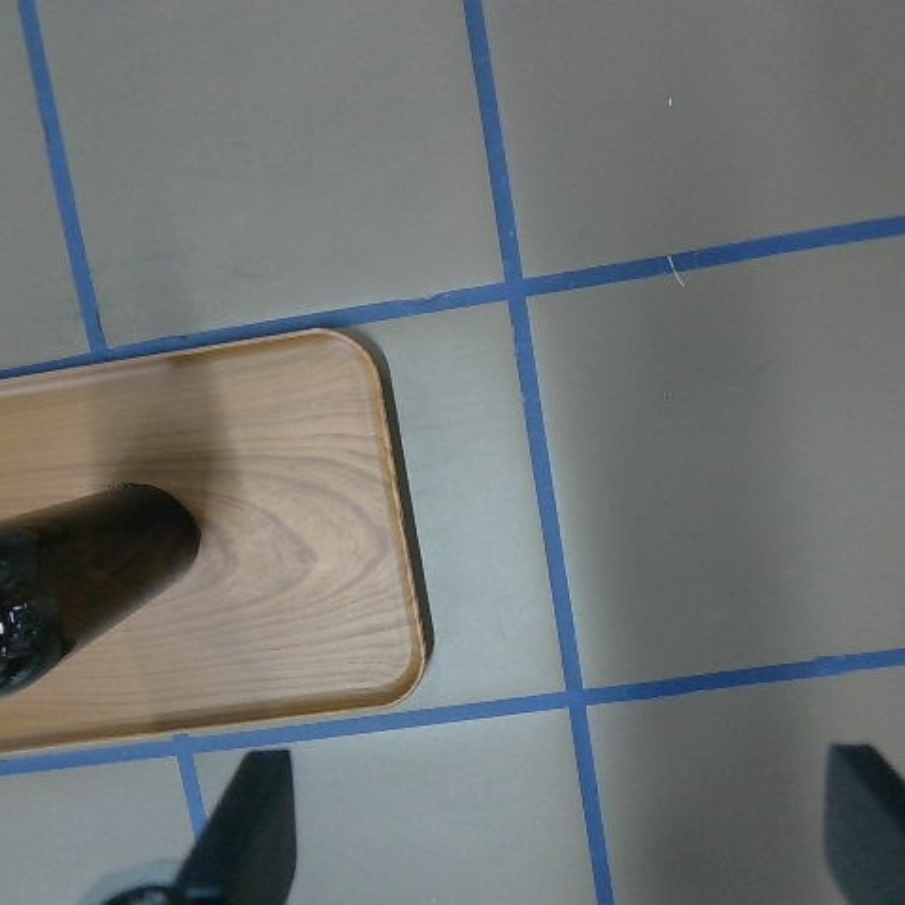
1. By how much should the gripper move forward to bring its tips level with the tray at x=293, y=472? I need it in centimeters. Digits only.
34.7
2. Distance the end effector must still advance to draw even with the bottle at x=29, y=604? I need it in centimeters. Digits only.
19.3
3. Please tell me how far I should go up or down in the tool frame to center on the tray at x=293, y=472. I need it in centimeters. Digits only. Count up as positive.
0.9
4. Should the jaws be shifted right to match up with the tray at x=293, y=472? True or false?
False
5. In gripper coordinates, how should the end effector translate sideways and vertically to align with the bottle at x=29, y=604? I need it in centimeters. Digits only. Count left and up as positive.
(20.0, -2.5)
